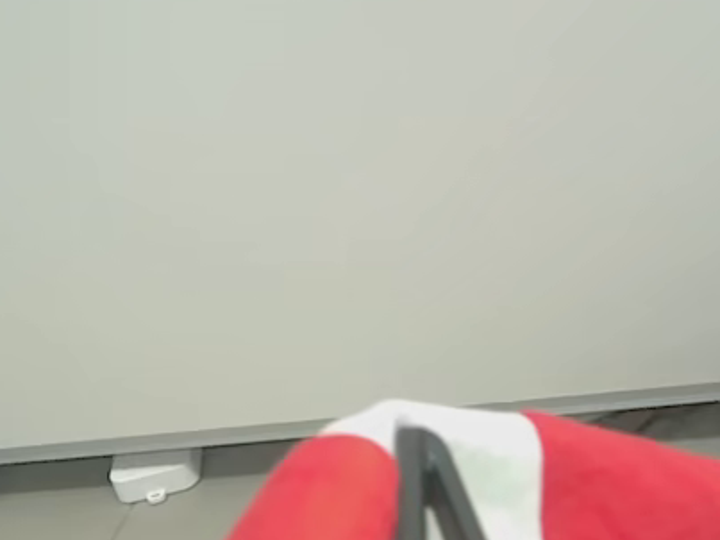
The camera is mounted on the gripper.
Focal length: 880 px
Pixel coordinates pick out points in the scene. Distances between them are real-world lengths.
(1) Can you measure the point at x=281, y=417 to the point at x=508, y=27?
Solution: Roughly 0.421 m.
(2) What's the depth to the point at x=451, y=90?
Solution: It's roughly 0.673 m from the lens.
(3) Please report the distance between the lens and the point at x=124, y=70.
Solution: Looks like 0.709 m.
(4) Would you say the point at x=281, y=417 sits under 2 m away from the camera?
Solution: yes
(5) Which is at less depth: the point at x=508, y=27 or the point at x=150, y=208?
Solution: The point at x=508, y=27, it seems.
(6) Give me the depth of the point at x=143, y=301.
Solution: 0.813 m.
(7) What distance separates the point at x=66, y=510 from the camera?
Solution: It's roughly 0.943 m from the lens.
